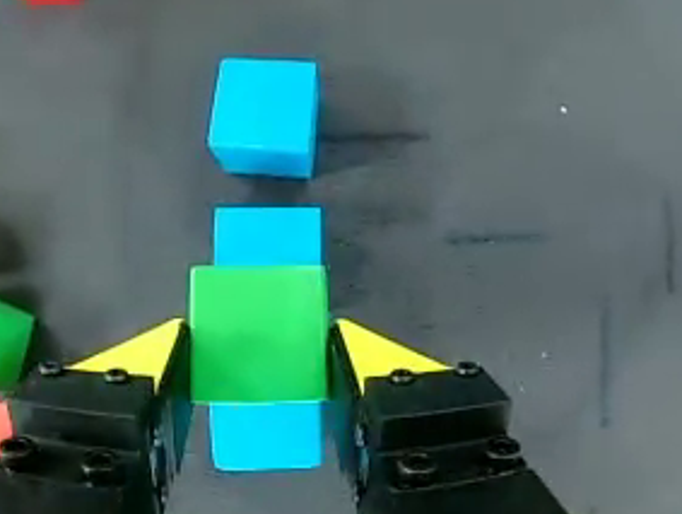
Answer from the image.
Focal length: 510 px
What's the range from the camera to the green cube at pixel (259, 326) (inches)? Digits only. 4.3
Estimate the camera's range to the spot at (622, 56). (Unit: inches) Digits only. 7.1
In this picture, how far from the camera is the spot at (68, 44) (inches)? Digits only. 7.0
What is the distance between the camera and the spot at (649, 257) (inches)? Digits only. 6.7
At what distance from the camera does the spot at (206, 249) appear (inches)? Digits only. 6.7
